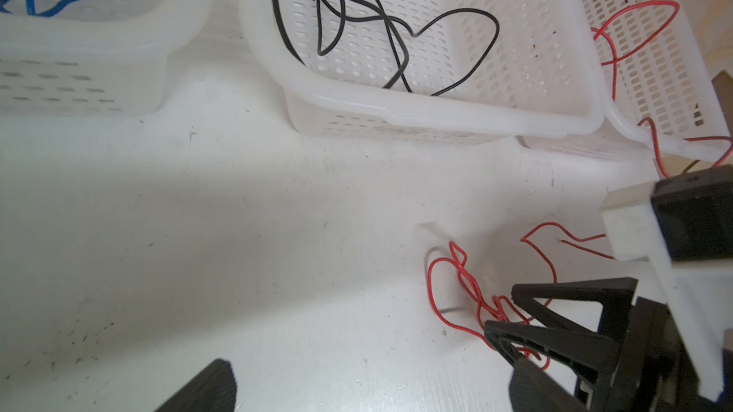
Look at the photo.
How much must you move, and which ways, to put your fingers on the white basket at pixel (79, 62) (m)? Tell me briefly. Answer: Roughly 0.094 meters left, 0.088 meters up and 0.042 meters forward.
